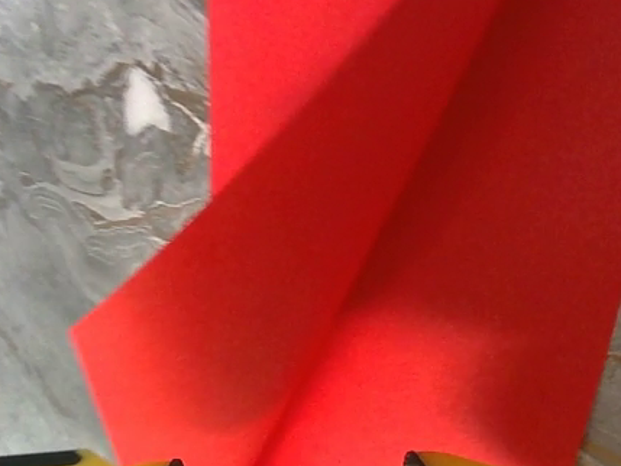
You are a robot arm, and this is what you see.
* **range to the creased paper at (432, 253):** 10.3 cm
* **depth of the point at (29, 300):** 24.9 cm
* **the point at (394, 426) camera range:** 11.6 cm
